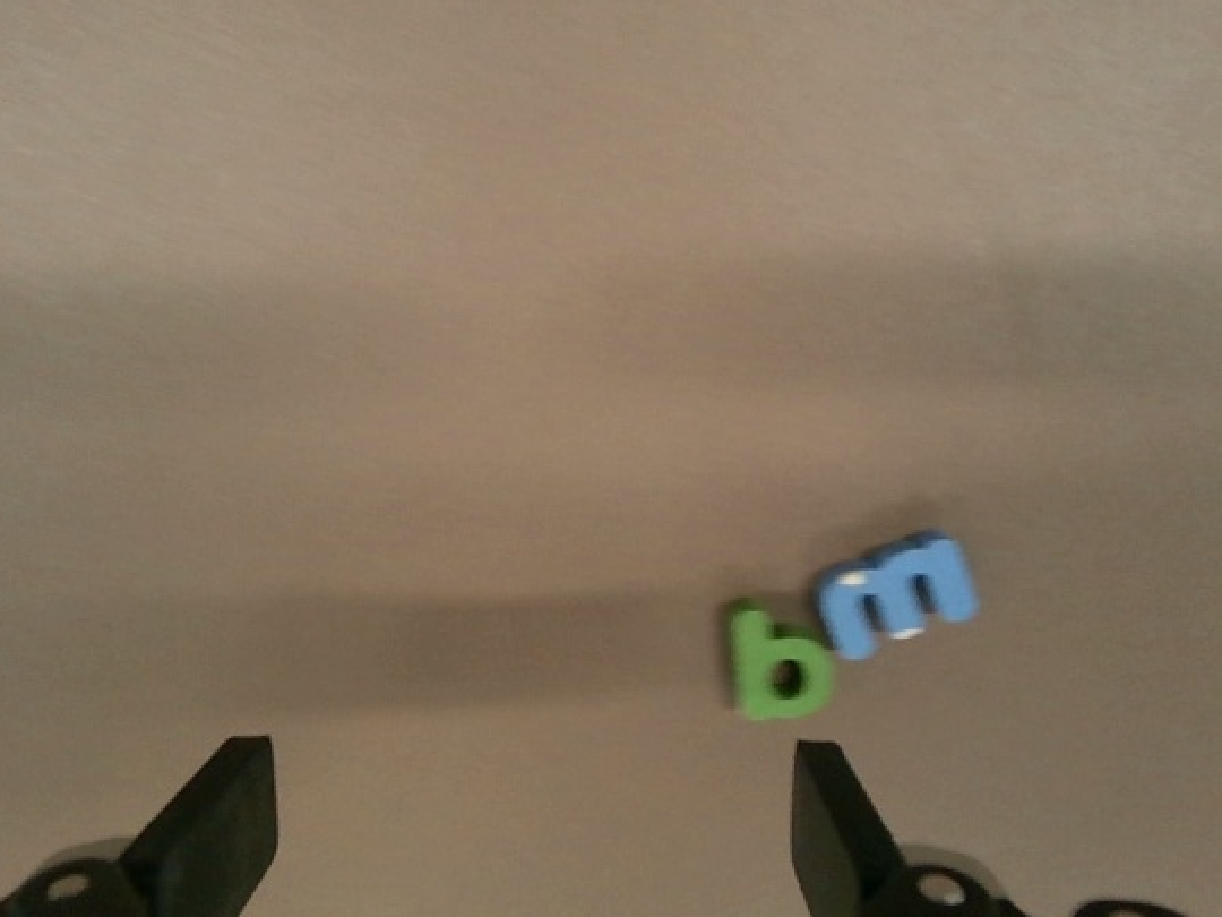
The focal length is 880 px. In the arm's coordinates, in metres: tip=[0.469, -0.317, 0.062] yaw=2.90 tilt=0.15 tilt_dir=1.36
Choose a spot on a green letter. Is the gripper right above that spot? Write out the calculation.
Green letter: pixel (779, 664)
Where the gripper would land: (548, 629)
Error right in the image ≈ 0.061 m
Error up in the image ≈ -0.011 m
Image right, in the arm's axes = (cos(yaw), sin(yaw)) = (cos(2.90), sin(2.90)) = (-0.971, 0.239)
Image up, in the arm's axes = (-sin(yaw), cos(yaw)) = (-0.239, -0.971)
Move = error right * image right + error up * image up = 0.061 * (-0.971, 0.239) + (-0.011) * (-0.239, -0.971) = (-0.057, 0.025) m
New position = tip + move = (0.469, -0.317) + (-0.057, 0.025) = (0.412, -0.292) m
Length of the move = sqrt((-0.057)^2 + 0.025^2) = 0.062 m
Lined up (within 0.02 m)? 0.062 >= 0.02, so no
